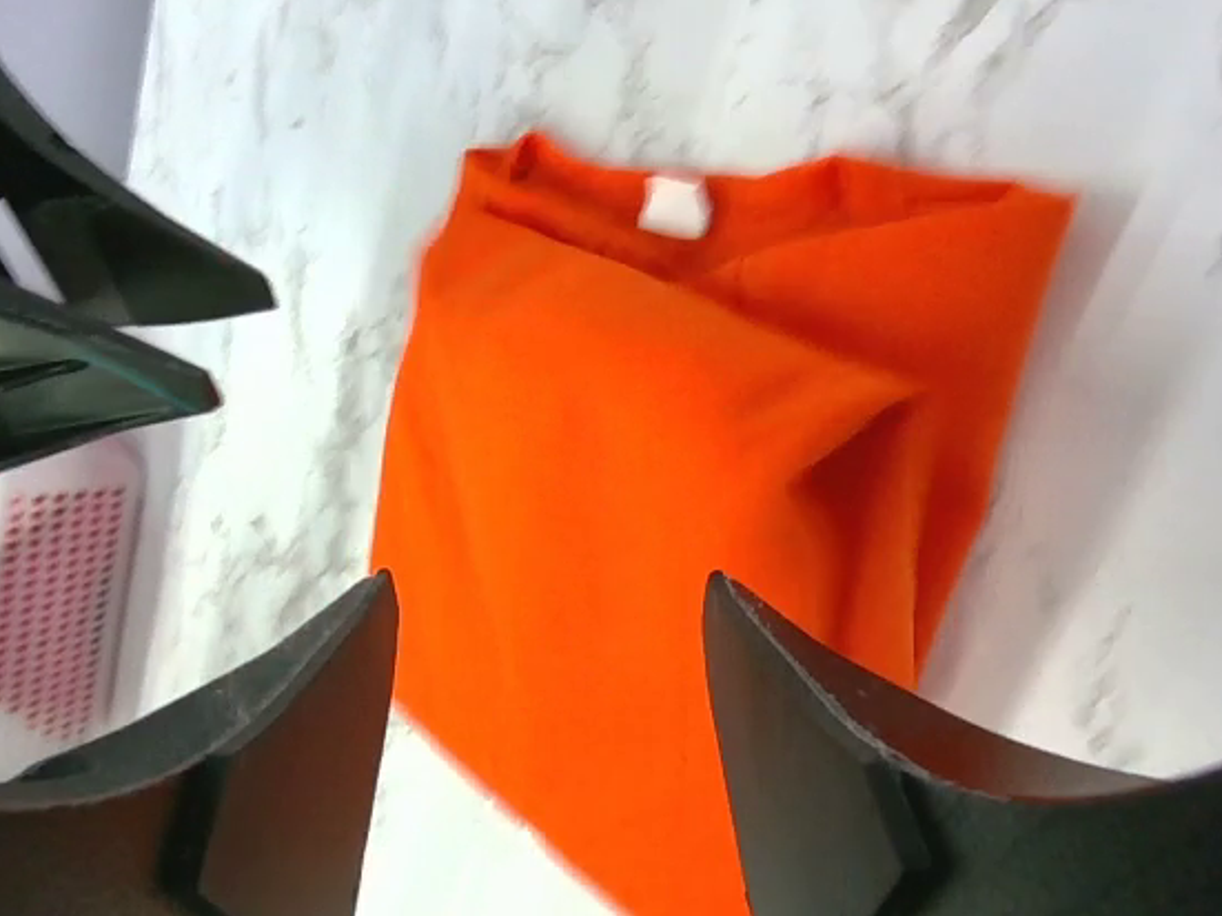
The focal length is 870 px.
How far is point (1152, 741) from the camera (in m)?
0.187
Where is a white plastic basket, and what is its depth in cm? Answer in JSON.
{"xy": [63, 520], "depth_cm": 59.9}
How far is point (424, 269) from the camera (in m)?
0.321
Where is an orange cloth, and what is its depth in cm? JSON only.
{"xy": [768, 400], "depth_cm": 20.8}
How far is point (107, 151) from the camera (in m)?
0.721
